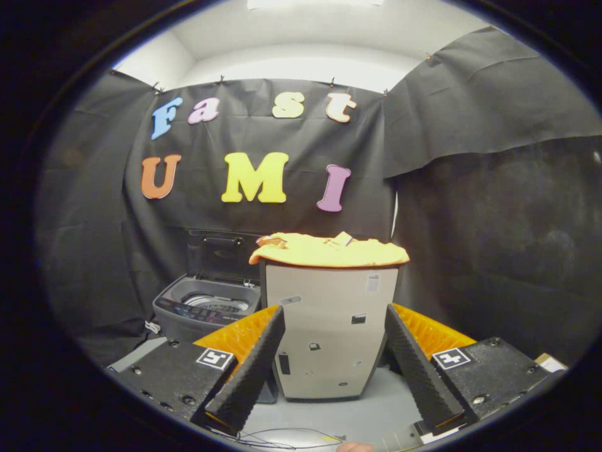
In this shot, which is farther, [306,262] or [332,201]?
[332,201]

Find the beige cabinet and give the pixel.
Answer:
(333, 327)

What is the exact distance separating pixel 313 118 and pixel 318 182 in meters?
0.451

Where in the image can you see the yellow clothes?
[329,250]

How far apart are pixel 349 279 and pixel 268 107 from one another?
114.9 centimetres

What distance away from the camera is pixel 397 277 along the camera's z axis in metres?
0.490

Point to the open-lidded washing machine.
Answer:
(206,308)

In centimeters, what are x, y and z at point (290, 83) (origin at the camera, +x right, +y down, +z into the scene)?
(-12.9, -105.1, 98.2)

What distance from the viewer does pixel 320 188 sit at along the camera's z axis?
3.576 feet

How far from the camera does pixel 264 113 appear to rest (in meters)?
1.010

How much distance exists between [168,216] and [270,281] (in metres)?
0.996

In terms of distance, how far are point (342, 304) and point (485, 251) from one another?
0.490m

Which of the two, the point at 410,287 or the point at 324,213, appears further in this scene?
the point at 324,213

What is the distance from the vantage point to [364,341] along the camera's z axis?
525 millimetres

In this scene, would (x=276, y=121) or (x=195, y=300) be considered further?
(x=276, y=121)

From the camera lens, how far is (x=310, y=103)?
1.015 metres

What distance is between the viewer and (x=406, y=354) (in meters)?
0.080

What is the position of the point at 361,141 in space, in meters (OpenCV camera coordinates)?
(0.332, -0.570, 1.047)

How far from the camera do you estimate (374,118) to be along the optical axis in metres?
1.025

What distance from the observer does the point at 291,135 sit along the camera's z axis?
104.1cm
